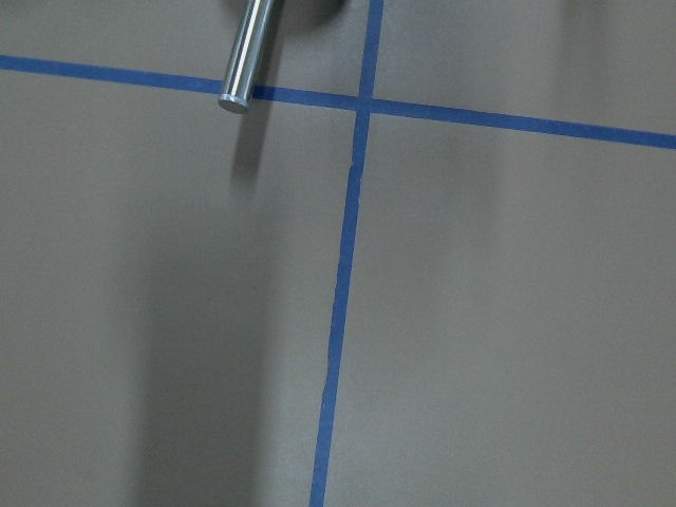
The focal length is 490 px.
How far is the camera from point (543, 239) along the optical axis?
346 mm

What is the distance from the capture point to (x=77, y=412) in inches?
13.48

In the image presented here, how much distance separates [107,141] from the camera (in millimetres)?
345

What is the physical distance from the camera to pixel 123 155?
34.5 cm

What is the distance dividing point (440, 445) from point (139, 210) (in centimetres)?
26.9

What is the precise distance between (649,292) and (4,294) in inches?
17.95

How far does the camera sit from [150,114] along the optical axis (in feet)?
1.133

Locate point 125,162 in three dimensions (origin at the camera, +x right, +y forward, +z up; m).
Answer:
(-0.151, 0.345, 0.063)

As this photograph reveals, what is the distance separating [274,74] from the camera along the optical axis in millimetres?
346

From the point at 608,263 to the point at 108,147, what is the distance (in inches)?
14.33

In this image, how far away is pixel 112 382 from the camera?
34.3 cm

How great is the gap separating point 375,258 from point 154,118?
0.606ft

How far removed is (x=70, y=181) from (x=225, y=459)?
0.738ft

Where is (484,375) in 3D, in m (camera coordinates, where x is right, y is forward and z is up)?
(0.102, 0.345, -0.087)

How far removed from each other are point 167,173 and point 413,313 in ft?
0.655

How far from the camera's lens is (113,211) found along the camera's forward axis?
34.4 centimetres

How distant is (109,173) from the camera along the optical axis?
1.131 ft

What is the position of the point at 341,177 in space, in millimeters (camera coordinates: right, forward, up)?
(2, 346, 52)
